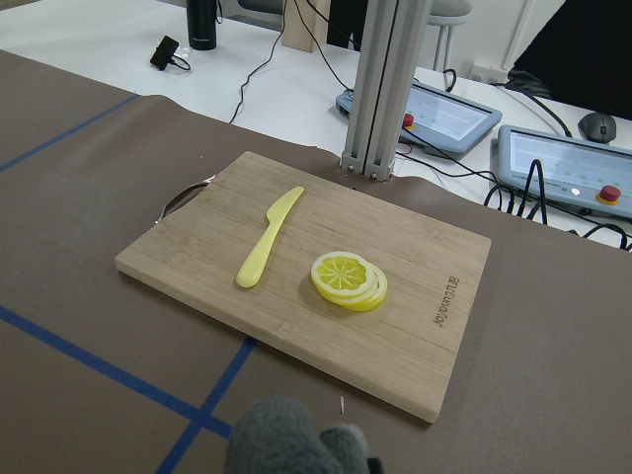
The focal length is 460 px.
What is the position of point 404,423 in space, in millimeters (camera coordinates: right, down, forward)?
(69, 149, 362)

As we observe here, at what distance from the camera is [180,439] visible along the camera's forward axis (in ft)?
1.10

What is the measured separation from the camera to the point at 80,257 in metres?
0.46

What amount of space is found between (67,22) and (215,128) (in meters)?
0.85

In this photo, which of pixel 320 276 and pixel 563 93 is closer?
pixel 320 276

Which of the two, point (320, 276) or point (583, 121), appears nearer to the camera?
point (320, 276)

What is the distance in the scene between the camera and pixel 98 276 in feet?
1.46

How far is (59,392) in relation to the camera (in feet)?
1.16

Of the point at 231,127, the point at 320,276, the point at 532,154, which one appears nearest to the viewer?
the point at 320,276

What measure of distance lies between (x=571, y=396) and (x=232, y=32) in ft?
4.01

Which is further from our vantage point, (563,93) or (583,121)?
(563,93)

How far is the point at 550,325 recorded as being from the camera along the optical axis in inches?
17.70

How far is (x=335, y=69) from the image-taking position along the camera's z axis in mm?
1150

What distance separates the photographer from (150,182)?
56.3 cm

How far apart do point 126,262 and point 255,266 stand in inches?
4.88

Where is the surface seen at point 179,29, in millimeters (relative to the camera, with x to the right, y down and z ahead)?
(-379, -568, 1255)

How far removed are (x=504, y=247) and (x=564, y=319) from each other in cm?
10.7

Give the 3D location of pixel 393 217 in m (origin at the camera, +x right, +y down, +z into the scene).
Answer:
(0.089, -0.021, 0.532)

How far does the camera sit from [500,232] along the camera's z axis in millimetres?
551

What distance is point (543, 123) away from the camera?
1021 mm

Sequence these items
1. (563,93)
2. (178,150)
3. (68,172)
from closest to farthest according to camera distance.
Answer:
(68,172) → (178,150) → (563,93)

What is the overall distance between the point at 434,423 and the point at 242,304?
191 millimetres

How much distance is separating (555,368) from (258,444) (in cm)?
35.6
